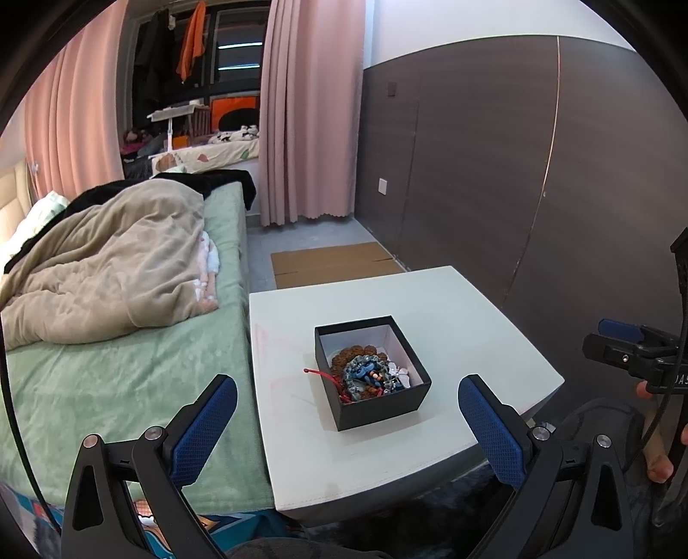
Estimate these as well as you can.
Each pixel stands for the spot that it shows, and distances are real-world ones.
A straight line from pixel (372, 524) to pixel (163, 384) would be 1.8 feet long.
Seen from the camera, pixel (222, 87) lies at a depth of 5.7 feet.
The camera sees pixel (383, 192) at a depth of 4.9 feet.
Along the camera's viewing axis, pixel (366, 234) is 5.8 feet out.
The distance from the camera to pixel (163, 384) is 0.9 feet.
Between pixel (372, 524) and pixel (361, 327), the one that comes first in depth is pixel (361, 327).
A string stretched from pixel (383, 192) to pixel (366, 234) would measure 1.2 feet.
